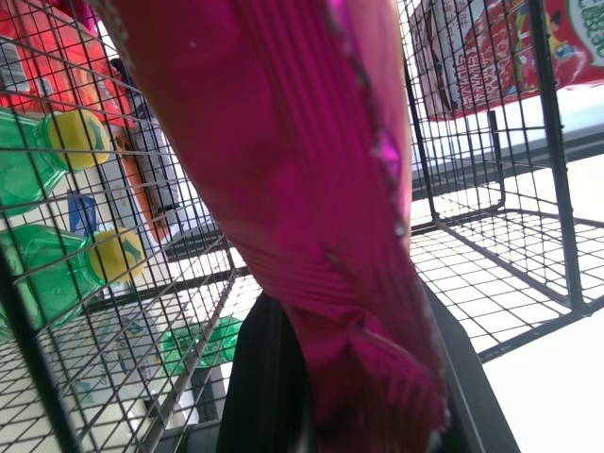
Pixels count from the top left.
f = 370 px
What's the depth to the spot at pixel (475, 366) in cm?

6.3

Could you estimate how far the spot at pixel (344, 433) is from the camera in cm?

6.6

Give the 3D distance separating the spot at pixel (179, 72) and the spot at pixel (344, 433). (in cm)

6.5

Calculate the distance from the spot at pixel (281, 305) to the spot at pixel (475, 366). (in cm)

3.5

How far is the spot at pixel (312, 421) from where the picture was taken in cm?

6.6

From the viewpoint of this shot, is the spot at pixel (292, 355) under 16 centimetres away?

Yes

How far are the spot at pixel (312, 421) and the spot at pixel (292, 355) from each other in cm?

1.3

